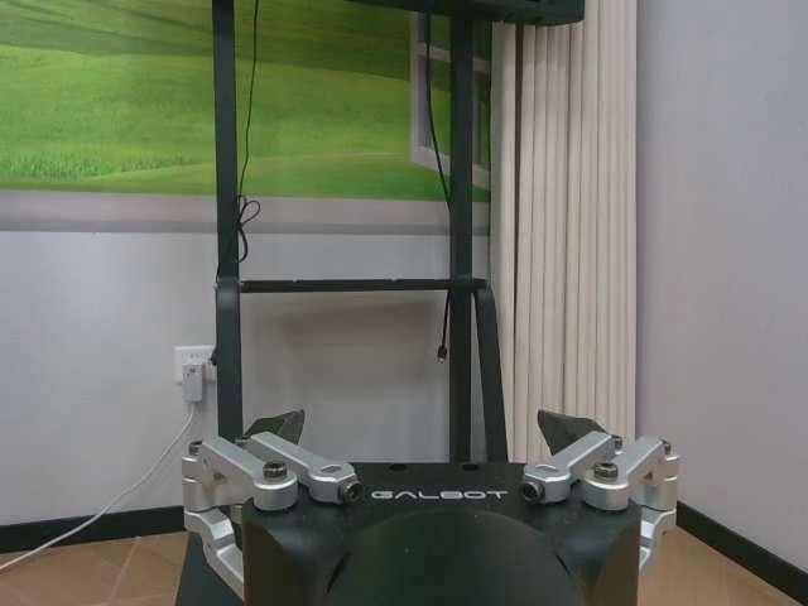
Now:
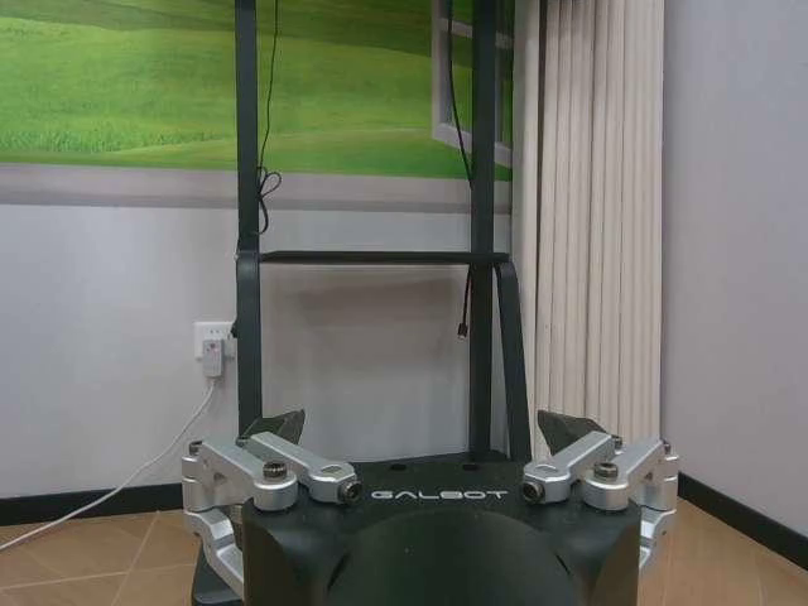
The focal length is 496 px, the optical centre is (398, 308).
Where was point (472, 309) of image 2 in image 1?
[451, 333]
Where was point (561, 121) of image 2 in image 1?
[537, 146]
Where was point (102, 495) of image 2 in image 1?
[83, 522]
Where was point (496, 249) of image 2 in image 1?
[475, 271]
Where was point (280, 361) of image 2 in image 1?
[261, 384]
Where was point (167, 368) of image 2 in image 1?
[147, 392]
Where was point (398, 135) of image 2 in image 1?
[377, 158]
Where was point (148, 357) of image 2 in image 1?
[127, 382]
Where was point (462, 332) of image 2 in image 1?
[442, 355]
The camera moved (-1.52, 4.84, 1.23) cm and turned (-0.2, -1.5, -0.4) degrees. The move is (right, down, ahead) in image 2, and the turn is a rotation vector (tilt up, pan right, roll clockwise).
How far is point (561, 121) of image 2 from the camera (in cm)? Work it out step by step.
In image 1: (537, 146)
Lens distortion: small
Without the rotation = (537, 146) rotated by (0.2, 1.5, 0.4) degrees = (552, 144)
Disparity in y = 144 - 121 = 23 px
Pixels from centre = 144 - 308 = -164 px
Depth = (focal length * move down - pixels from centre * move ahead) / disparity = (496 * 4.84 - (-164) * 1.23) / 23 = (2400.64 - (-201.72)) / 23 = 2602.36 / 23 = 113.1 cm
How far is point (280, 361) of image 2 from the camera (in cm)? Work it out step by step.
In image 1: (261, 384)
Lens distortion: small
Without the rotation = (261, 384) rotated by (0.2, 1.5, 0.4) degrees = (274, 381)
Disparity in y = 381 - 361 = 20 px
Pixels from centre = 381 - 308 = 73 px
Depth = (focal length * move down - pixels from centre * move ahead) / disparity = (496 * 4.84 - 73 * 1.23) / 20 = (2400.64 - 89.79) / 20 = 2310.85 / 20 = 115.5 cm
